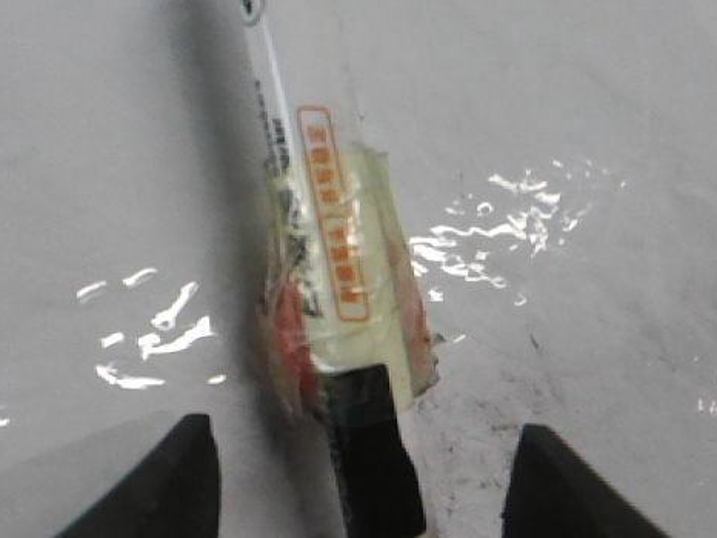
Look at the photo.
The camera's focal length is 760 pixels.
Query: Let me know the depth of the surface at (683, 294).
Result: 0.194 meters
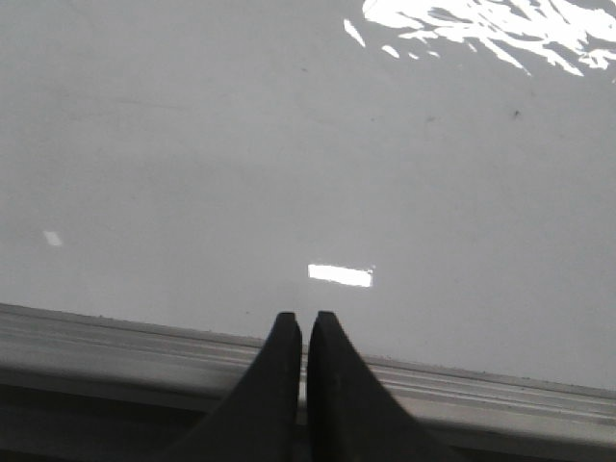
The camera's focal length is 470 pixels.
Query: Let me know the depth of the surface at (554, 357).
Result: 0.172 meters
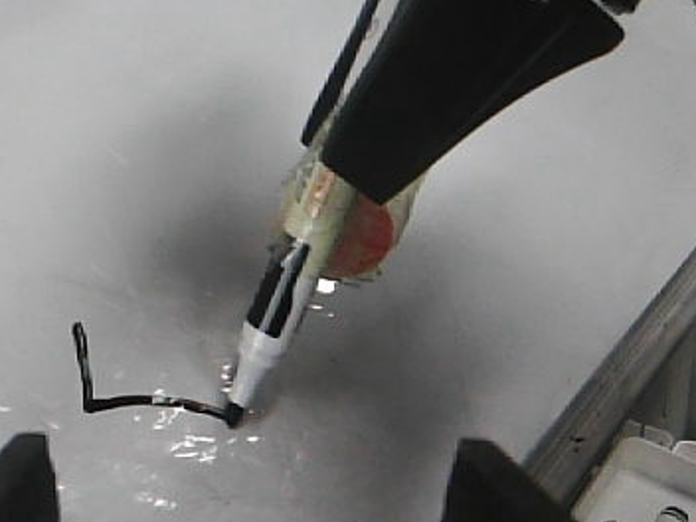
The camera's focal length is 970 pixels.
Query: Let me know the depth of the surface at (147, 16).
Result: 0.315 meters
